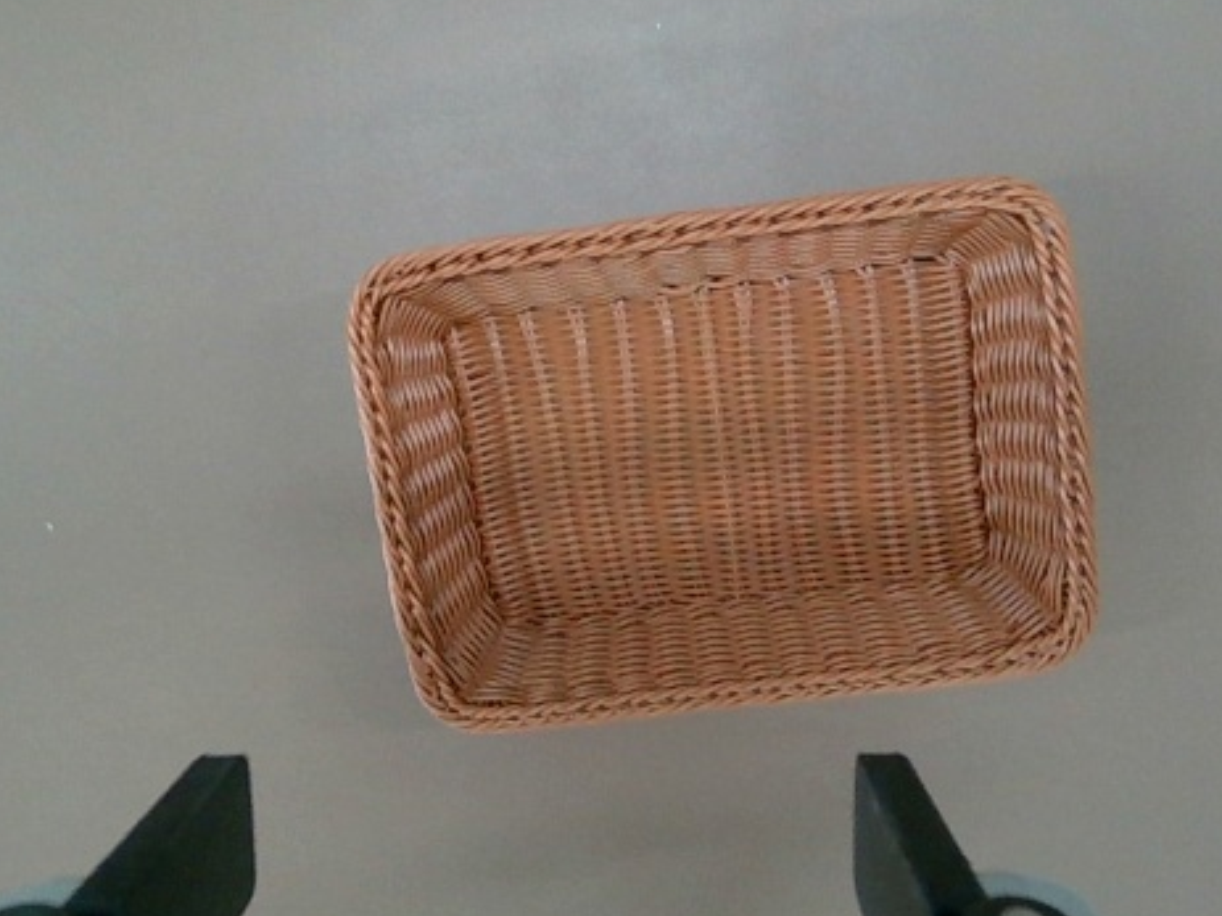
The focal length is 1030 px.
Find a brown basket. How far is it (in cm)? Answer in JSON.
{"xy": [732, 458], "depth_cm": 55.8}
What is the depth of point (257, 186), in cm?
55.0
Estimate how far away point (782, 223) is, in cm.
49.2
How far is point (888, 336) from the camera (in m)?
0.548
